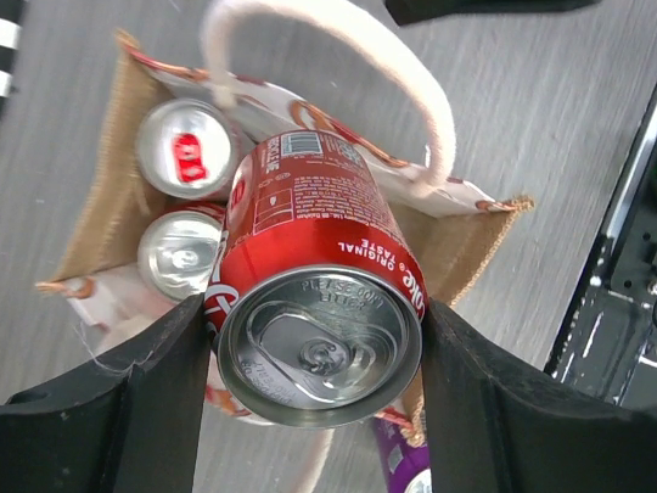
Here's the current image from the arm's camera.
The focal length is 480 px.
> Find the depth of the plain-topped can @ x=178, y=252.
26.9 cm.
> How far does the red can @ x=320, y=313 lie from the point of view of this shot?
11.9 cm.
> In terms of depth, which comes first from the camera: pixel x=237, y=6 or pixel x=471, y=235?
Pixel x=237, y=6.
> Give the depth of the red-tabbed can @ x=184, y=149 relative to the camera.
24.7 cm.
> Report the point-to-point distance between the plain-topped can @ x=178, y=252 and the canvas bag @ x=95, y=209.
5.0 cm.
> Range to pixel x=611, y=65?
38.1 cm.
